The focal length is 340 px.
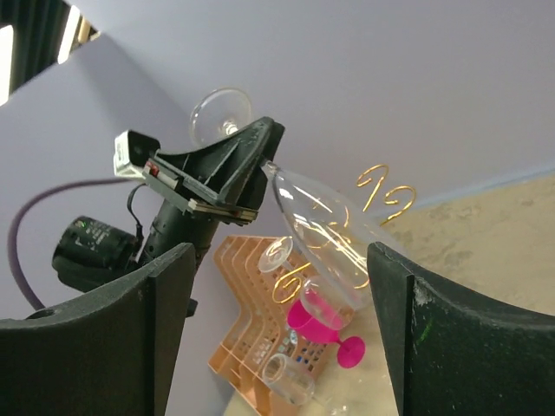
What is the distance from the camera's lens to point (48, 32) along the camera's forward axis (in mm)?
2850

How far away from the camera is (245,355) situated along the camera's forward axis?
0.864 m

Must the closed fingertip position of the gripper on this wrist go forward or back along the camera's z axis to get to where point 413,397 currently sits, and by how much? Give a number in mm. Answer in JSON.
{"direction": "back", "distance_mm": 51}

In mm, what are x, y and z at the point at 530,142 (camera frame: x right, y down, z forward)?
(517, -147, 704)

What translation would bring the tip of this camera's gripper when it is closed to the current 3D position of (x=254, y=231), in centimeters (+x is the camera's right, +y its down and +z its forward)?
(-9.8, 5.0, 102.8)

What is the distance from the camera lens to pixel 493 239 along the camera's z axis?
0.689 m

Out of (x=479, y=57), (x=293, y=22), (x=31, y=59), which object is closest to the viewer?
(x=479, y=57)

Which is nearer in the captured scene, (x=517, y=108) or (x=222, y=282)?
(x=517, y=108)

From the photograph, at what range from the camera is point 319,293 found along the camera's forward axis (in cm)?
56.4

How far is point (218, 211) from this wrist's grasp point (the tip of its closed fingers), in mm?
148

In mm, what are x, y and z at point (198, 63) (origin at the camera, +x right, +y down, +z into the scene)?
(-232, -405, 922)

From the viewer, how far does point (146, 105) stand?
1011mm

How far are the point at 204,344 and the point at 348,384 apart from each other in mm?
455

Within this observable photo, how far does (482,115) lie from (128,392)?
81.1 cm

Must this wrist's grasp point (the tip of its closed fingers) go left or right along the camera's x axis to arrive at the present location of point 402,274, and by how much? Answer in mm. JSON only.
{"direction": "right", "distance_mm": 38}

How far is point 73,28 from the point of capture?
2986 mm

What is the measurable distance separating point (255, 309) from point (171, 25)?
2.577 feet

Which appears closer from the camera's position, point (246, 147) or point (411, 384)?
point (411, 384)

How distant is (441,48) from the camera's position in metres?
0.647

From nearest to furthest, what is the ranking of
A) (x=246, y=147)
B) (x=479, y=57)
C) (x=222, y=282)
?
(x=246, y=147) < (x=479, y=57) < (x=222, y=282)

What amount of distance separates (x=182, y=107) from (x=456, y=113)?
2.580 ft

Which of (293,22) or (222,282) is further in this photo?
(222,282)

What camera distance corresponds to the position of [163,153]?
317 millimetres

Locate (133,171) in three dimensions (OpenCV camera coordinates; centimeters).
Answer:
(-14.7, -4.1, 33.2)

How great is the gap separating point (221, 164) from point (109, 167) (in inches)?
30.12

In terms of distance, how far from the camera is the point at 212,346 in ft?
3.236

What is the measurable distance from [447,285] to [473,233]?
0.740m
